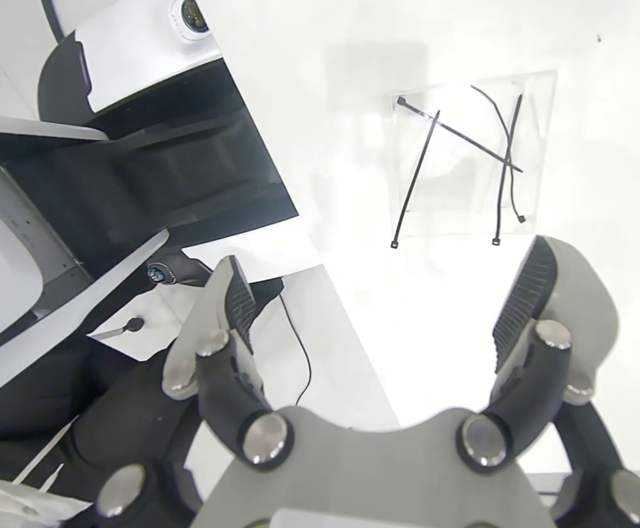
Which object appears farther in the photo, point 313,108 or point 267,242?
point 267,242

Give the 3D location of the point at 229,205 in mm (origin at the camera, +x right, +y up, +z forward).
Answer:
(-188, 134, 672)

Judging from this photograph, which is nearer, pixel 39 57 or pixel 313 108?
pixel 313 108

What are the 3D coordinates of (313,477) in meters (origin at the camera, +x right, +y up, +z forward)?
(0.000, -0.039, 0.060)

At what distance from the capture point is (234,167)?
2.134 ft

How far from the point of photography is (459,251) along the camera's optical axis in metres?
0.222

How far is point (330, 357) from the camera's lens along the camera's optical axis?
1328mm

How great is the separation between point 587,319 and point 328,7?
21.5cm

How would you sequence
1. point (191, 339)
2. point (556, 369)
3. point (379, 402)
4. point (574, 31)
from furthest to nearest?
point (379, 402), point (574, 31), point (191, 339), point (556, 369)

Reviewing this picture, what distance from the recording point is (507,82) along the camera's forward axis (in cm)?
15.2

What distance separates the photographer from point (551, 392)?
0.062 m

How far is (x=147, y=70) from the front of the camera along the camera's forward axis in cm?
55.0

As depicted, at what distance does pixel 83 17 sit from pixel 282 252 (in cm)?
90.4

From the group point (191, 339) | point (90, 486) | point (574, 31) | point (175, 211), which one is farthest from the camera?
point (90, 486)

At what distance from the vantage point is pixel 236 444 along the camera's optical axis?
0.070 metres

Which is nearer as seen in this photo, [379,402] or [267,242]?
[267,242]

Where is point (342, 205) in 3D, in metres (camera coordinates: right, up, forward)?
(0.021, 0.049, 0.235)

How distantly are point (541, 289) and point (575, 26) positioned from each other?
17.2 cm

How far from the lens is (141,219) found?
612 millimetres

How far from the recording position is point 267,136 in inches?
8.87

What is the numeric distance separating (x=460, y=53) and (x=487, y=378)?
29.5 centimetres

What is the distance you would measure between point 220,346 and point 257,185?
631 mm

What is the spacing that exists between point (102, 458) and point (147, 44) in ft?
2.859
